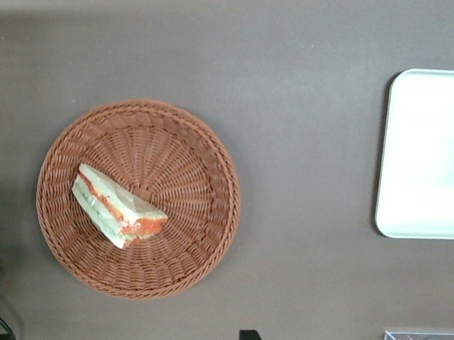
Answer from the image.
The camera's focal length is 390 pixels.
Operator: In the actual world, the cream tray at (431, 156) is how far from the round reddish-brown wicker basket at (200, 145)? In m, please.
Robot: 0.372 m
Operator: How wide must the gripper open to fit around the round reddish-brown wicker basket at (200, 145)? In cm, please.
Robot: 29.6 cm
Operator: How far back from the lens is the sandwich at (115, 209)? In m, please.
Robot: 0.535 m
